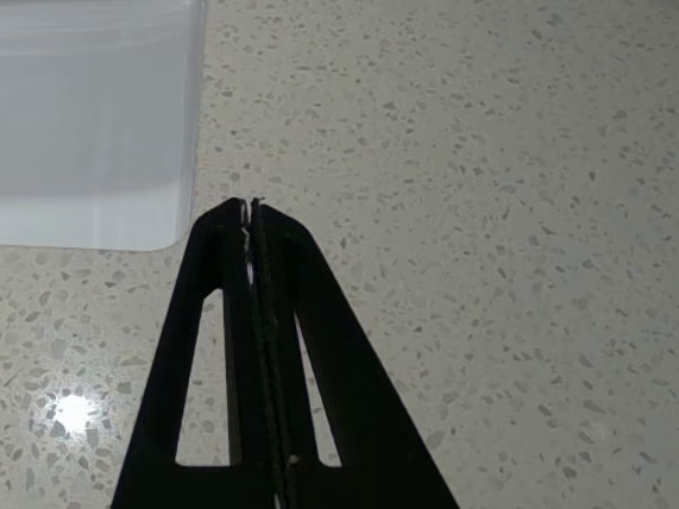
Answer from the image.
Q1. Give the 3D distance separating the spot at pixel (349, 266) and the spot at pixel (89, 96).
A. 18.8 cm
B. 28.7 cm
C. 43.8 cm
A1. B.

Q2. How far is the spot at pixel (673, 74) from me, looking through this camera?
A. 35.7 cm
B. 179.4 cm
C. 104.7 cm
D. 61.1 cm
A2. A.

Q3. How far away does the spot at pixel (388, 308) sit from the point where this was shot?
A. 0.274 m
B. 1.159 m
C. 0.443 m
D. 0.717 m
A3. A.

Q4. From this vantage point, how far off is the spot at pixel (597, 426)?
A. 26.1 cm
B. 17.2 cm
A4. A.

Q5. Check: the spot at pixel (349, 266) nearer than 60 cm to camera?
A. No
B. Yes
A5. B.

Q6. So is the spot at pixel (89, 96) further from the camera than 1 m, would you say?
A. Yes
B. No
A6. B.

